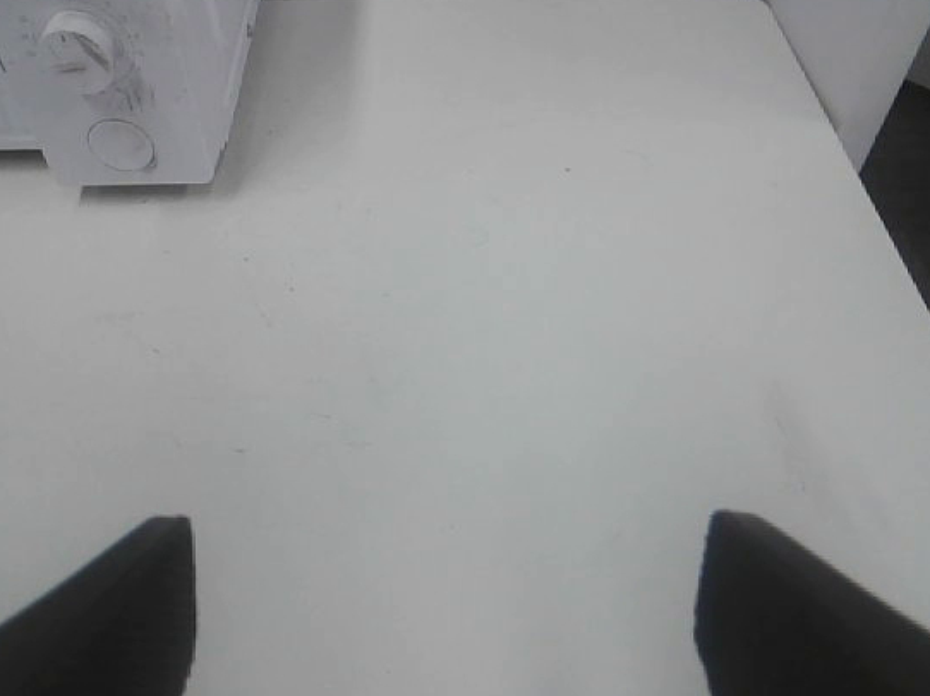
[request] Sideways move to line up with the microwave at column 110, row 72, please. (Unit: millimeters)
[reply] 163 millimeters left.
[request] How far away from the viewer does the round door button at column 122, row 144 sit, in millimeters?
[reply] 493 millimeters.
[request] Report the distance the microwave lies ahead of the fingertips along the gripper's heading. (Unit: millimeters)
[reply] 363 millimeters.
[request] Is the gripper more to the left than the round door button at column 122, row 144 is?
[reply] No.
